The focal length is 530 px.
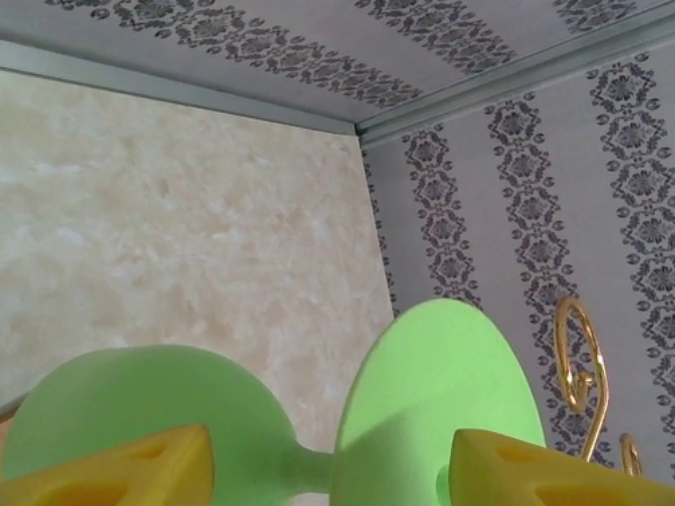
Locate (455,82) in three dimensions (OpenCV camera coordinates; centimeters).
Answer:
(16.3, -23.5, 73.4)

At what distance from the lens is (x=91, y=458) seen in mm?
75

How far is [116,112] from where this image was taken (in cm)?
44.6

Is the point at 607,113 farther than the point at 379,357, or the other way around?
the point at 607,113

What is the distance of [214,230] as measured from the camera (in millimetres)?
514

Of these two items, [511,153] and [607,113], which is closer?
[607,113]

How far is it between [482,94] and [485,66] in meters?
0.047

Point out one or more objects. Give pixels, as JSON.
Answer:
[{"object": "green wine glass", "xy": [438, 423]}]

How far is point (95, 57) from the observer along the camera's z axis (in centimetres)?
45.7

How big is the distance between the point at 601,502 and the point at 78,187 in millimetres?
419

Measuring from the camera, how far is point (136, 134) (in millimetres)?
459

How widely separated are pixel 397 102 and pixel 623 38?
0.956 feet

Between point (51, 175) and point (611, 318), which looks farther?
point (611, 318)

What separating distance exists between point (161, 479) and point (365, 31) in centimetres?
52.9

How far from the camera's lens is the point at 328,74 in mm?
617

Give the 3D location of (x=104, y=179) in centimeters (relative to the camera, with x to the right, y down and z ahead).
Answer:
(-18.9, -6.0, 42.4)

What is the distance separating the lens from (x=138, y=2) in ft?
1.305

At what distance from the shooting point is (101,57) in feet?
1.506
